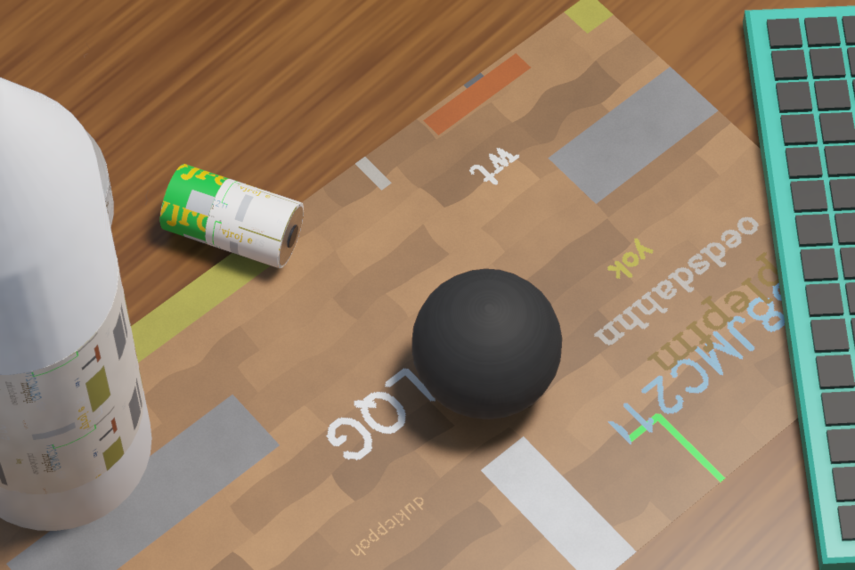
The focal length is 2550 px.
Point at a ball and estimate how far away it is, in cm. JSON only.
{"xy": [486, 344], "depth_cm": 112.8}
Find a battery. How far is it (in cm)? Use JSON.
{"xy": [232, 215], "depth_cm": 119.9}
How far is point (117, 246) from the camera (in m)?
1.227
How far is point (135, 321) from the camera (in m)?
1.207
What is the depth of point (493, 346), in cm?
112.8
